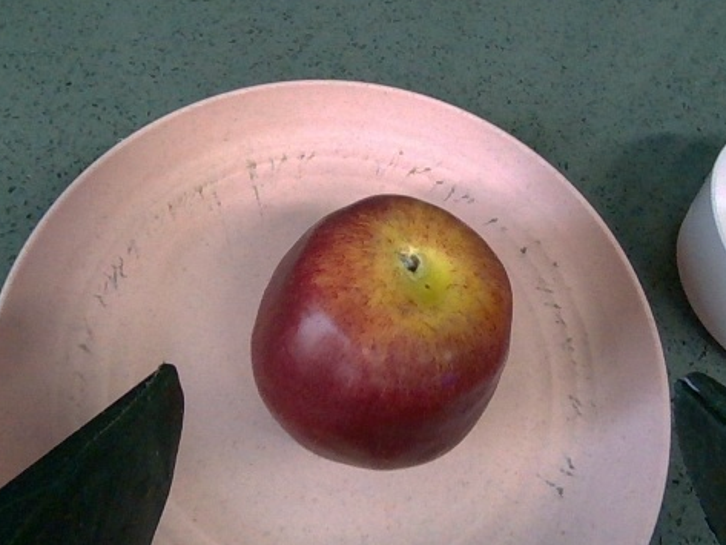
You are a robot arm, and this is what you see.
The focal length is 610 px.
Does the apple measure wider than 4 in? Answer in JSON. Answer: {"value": false}
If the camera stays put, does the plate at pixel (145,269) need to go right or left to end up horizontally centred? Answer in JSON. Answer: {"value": "right"}
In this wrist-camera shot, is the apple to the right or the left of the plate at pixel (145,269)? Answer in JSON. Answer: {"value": "right"}
